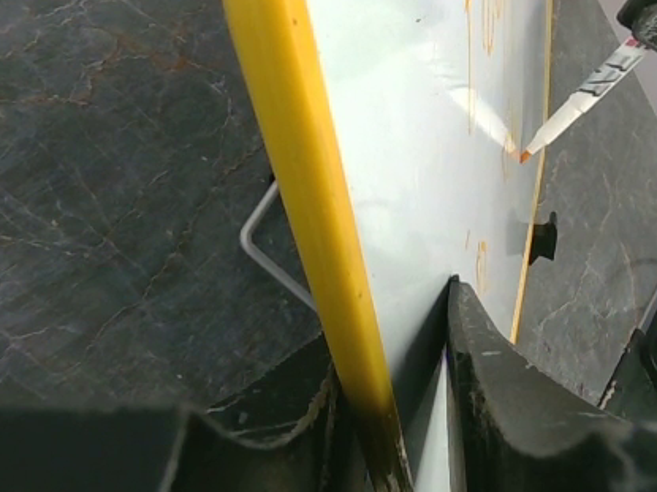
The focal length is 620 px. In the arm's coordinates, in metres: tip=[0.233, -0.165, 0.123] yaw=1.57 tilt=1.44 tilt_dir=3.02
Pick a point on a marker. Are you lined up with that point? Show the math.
Marker: at (607, 76)
Going straight down, the gripper lands at: (405, 299)
Offset right in the image: about 0.099 m
Offset up in the image: about 0.122 m
Image right, in the arm's axes = (cos(yaw), sin(yaw)) = (cos(1.57), sin(1.57)) = (0.001, 1.000)
Image up, in the arm's axes = (-sin(yaw), cos(yaw)) = (-1.000, 0.001)
Move = offset right * image right + offset up * image up = 0.099 * (0.001, 1.000) + 0.122 * (-1.000, 0.001) = (-0.122, 0.099) m
Target = tip + move = (0.233, -0.165) + (-0.122, 0.099) = (0.111, -0.066) m
Distance to move = sqrt((-0.122)^2 + 0.099^2) = 0.157 m
Lined up (within 0.02 m)? 0.157 >= 0.02, so no
